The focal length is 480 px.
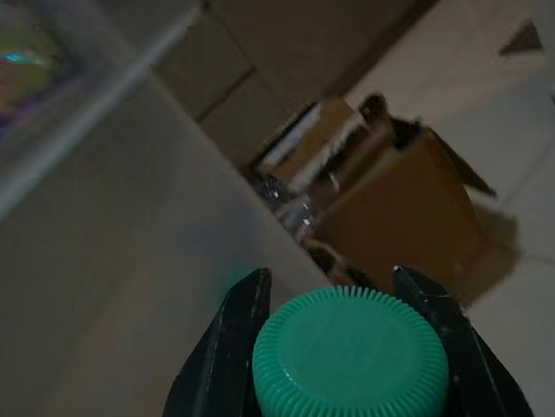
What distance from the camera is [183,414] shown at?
0.212 feet

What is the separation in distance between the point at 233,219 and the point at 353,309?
0.231 meters

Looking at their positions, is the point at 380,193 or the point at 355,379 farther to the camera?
the point at 380,193

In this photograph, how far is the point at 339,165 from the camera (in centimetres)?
90.9

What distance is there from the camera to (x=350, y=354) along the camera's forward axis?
67 mm

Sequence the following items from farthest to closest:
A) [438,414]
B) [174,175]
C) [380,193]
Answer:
1. [380,193]
2. [174,175]
3. [438,414]

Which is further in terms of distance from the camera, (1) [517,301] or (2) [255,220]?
(1) [517,301]

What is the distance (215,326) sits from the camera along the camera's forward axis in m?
0.078

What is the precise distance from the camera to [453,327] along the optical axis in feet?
0.247

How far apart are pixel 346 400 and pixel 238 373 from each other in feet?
0.055

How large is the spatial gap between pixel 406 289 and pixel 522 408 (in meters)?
0.031

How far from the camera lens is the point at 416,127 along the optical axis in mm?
890

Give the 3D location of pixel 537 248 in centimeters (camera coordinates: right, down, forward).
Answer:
(49.3, 7.6, 86.8)

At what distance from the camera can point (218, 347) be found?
0.073 meters

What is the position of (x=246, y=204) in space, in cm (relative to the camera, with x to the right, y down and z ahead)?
(-2.0, -0.2, 30.7)

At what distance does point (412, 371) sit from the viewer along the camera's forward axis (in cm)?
6.4
